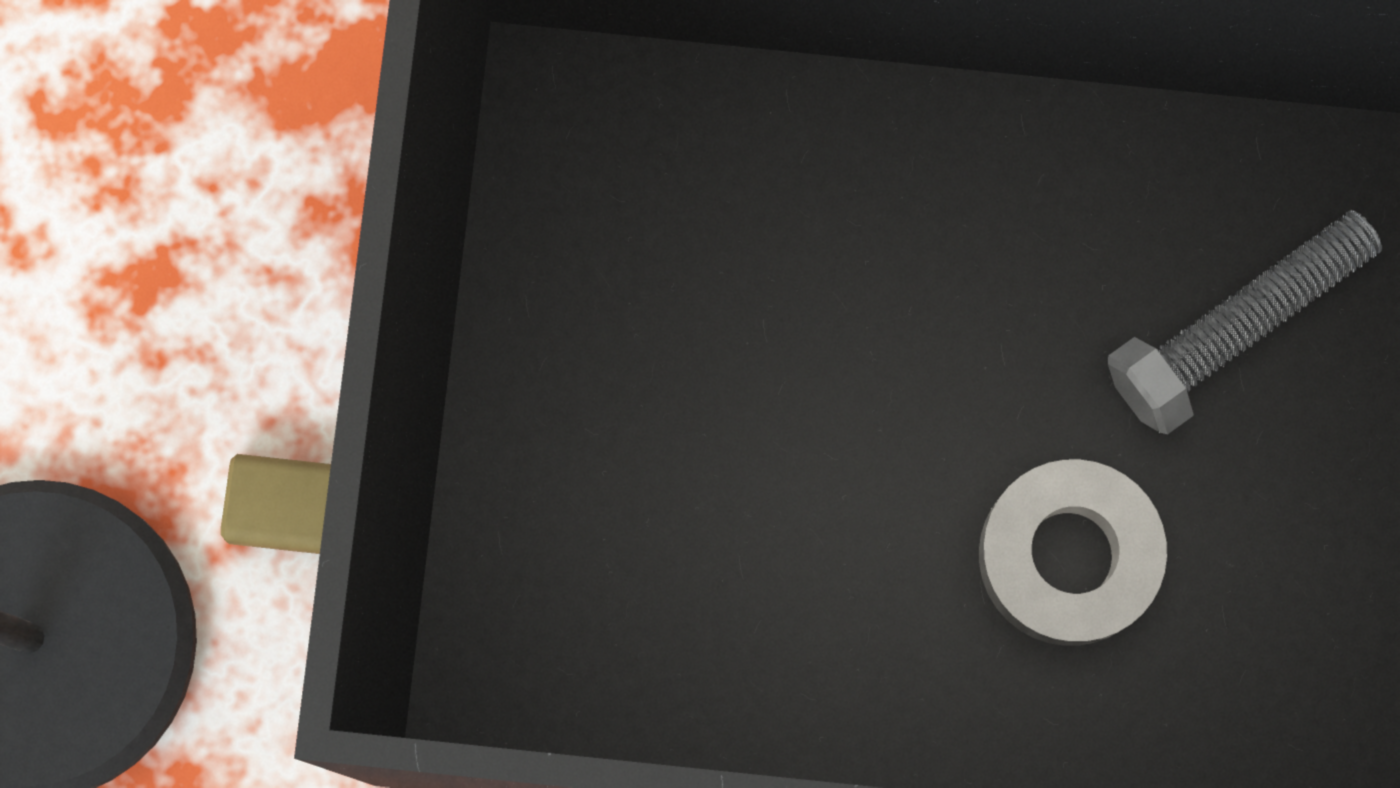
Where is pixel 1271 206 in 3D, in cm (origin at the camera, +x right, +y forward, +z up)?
(21.5, 108.9, 7.1)

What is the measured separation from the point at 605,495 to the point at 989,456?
143 millimetres

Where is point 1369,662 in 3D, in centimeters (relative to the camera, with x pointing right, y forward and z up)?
(24.5, 106.0, -9.8)

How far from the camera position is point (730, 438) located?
3.520 ft

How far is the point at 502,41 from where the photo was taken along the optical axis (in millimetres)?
1099

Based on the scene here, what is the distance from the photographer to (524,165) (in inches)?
42.93

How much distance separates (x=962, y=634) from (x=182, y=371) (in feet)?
1.004

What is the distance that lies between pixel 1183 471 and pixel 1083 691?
0.296ft

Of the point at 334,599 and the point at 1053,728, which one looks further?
the point at 1053,728

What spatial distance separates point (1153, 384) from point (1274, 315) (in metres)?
0.055

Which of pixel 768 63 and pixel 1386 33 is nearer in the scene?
pixel 1386 33

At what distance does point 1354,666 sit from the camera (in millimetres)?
1060

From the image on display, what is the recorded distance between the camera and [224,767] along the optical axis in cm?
105.5

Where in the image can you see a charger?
(275,503)

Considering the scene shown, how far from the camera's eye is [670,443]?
3.519 ft

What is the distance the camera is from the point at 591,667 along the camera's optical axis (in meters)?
1.058

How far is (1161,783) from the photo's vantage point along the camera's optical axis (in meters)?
1.052

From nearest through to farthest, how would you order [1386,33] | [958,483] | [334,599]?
[334,599] → [1386,33] → [958,483]
